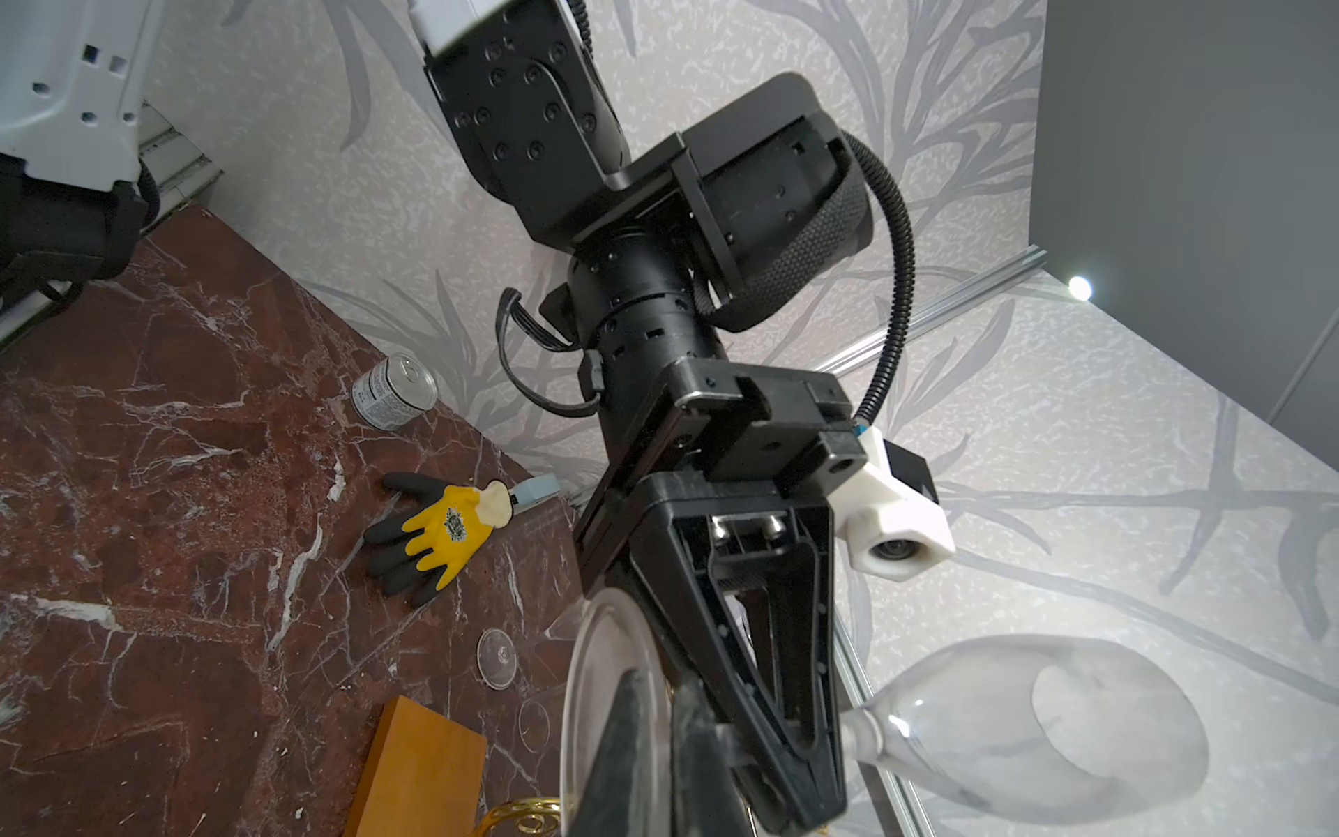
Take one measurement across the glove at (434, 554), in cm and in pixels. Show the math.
Physical span ≈ 14.0 cm
Opposite edges: (430, 600), (442, 480)
Span in pixels = √((442 − 430)² + (600 − 480)²) = 121 px
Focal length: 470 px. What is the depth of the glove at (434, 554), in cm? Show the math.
Depth = focal length × physical span / span in pixels = 470 × 14.0 / 121 = 54.4 cm
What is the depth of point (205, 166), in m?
0.53
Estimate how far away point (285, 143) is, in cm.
54.0
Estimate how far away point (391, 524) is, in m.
0.51
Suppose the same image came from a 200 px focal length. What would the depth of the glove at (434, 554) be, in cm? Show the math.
Depth = focal length × physical span / span in pixels = 200 × 14.0 / 121 = 23.1 cm
